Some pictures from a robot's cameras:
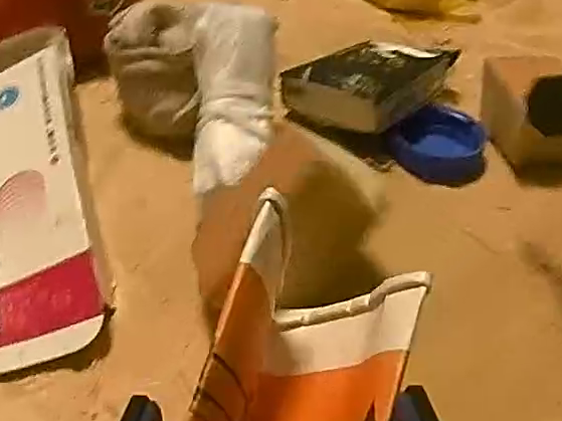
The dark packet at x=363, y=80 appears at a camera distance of 22.9 centimeters.
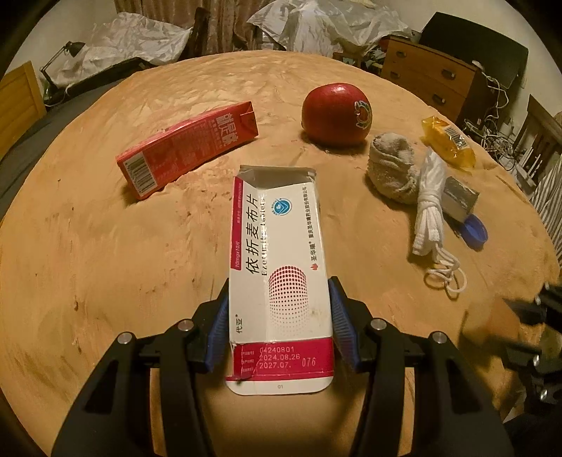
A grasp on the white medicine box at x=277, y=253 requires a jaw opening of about 5.1 centimeters.
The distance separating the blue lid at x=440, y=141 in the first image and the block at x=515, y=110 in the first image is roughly 3.3 centimeters.
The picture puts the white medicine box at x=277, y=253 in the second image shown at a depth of 12.0 centimeters.
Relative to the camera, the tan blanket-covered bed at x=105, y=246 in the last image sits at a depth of 11.8 centimeters.
